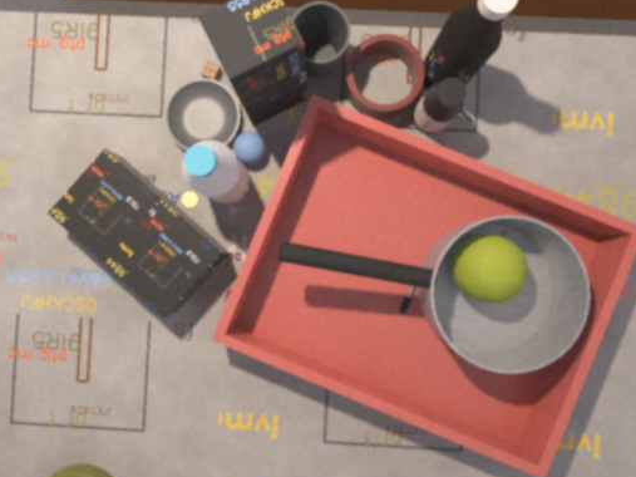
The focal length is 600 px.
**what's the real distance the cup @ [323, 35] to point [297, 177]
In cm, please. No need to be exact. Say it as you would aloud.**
eighteen centimetres

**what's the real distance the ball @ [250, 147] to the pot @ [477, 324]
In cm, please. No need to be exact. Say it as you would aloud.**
thirty-five centimetres

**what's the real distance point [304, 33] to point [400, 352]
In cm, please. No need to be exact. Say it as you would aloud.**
forty centimetres

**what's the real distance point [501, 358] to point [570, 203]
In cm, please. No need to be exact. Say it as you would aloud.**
nineteen centimetres

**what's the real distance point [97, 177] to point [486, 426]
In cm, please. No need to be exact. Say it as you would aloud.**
fifty-five centimetres

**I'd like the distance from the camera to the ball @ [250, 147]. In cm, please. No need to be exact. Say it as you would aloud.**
seventy-one centimetres

